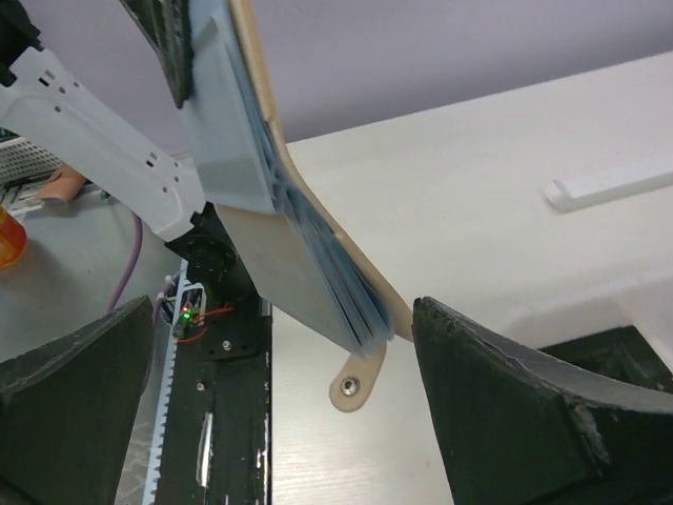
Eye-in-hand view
- How far are you from the holder at pixel <294, 210>? Measure from the fingertips.
A) 1 cm
B) 2 cm
C) 3 cm
D) 5 cm
- C
